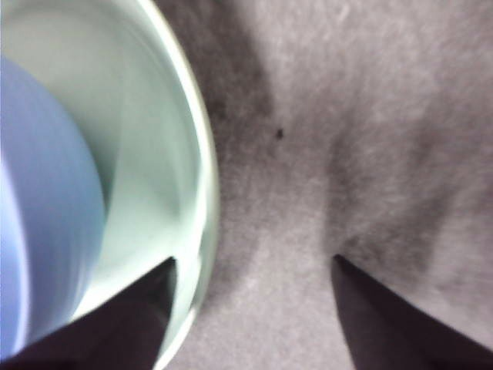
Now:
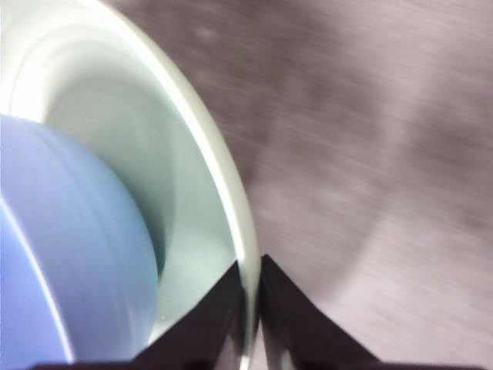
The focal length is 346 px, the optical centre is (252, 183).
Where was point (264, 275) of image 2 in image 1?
on the gripper
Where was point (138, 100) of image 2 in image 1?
out of view
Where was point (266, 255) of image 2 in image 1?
on the gripper
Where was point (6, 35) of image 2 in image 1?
out of view
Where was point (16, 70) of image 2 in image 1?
out of view
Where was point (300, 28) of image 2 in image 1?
out of view
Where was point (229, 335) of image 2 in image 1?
on the gripper
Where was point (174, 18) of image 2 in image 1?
out of view
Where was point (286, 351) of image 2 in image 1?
on the gripper
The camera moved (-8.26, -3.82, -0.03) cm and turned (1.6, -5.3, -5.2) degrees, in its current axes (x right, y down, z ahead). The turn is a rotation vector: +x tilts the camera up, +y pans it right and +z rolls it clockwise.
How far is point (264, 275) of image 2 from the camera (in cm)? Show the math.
Match in image 1: it moves with the camera, so can't triangulate
Depth by eye ≈ 10.4 cm
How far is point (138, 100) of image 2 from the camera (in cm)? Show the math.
Match in image 1: out of view, so can't triangulate
Depth by eye ≈ 12.9 cm
